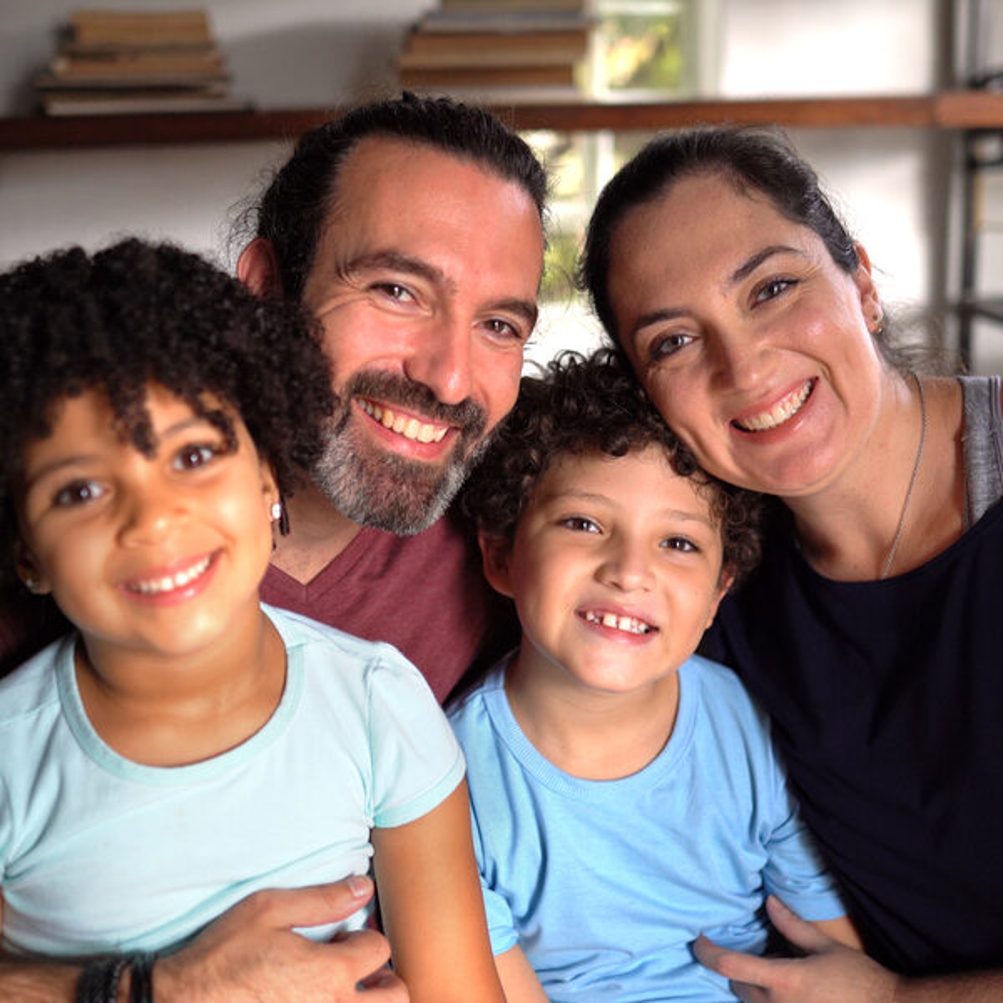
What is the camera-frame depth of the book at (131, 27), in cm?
292.2
